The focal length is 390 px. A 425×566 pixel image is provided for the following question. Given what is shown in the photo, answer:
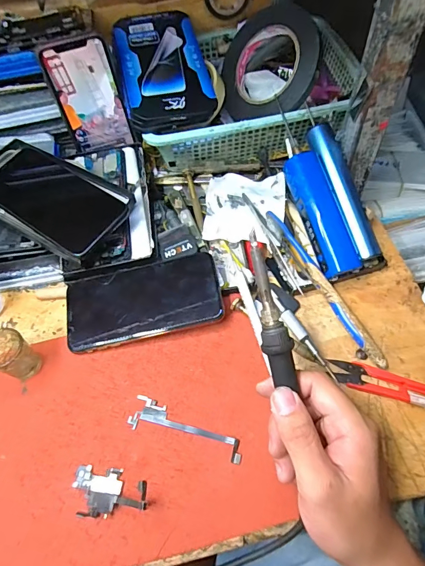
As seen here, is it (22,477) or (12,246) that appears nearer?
(22,477)

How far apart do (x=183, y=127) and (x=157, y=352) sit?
0.248 metres

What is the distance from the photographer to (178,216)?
437 mm

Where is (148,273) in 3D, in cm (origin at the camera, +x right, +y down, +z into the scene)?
(-6.5, -1.0, 39.5)

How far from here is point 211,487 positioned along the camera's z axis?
0.311m

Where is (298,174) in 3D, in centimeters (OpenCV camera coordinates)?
(8.7, -11.0, 39.1)

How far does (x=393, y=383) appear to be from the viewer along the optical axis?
340mm

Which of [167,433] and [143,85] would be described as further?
[143,85]

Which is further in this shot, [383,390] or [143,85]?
[143,85]

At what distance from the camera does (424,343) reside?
36.0 cm

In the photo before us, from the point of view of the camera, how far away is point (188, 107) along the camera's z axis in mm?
424

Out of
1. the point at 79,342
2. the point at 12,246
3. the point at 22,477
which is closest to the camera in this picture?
the point at 22,477

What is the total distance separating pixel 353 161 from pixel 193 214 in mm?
179

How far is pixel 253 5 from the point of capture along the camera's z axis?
48.4 centimetres

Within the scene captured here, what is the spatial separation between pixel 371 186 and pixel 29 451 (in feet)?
1.721

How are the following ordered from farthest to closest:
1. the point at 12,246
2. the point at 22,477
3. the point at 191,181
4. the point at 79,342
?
the point at 191,181, the point at 12,246, the point at 79,342, the point at 22,477

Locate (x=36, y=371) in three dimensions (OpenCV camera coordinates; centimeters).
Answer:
(-16.9, 8.5, 37.2)

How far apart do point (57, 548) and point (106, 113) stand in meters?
0.436

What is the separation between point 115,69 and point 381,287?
371 mm

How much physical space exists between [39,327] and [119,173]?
19.5 centimetres

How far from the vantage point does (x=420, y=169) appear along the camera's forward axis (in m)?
0.552

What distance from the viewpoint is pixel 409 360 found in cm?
35.4

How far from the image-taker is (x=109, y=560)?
0.289m
